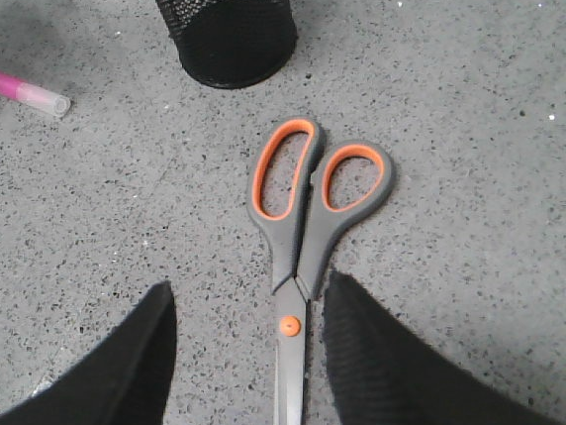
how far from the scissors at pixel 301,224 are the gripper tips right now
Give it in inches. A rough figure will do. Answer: around 6 in
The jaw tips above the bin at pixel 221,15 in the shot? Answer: nope
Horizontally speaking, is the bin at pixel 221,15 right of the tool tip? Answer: nope
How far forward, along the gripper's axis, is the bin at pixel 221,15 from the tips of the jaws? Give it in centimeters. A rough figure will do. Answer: around 19 cm
